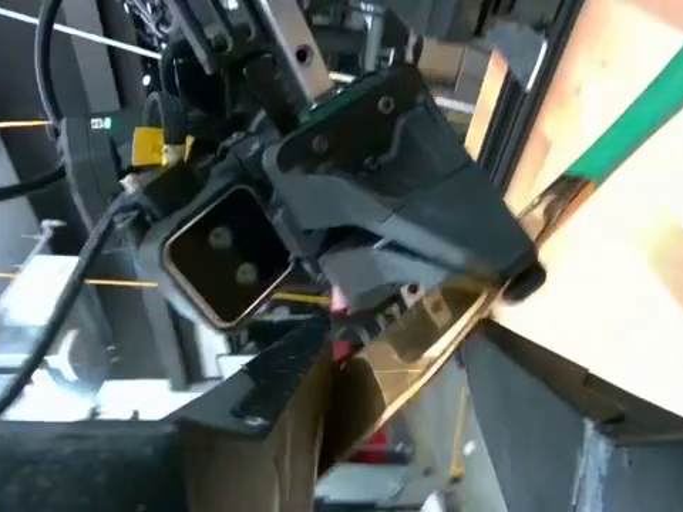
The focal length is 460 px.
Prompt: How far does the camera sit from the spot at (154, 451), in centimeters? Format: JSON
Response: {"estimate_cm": 3.5}

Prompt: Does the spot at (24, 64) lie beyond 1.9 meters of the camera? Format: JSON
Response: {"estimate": true}

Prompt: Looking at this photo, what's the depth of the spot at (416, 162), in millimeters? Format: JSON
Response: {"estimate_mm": 138}

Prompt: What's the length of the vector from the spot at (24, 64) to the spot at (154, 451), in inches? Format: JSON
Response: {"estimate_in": 150.9}

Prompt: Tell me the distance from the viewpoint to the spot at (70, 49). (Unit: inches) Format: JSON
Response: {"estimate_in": 117.4}

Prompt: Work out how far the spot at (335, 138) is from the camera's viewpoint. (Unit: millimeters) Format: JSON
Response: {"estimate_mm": 143}

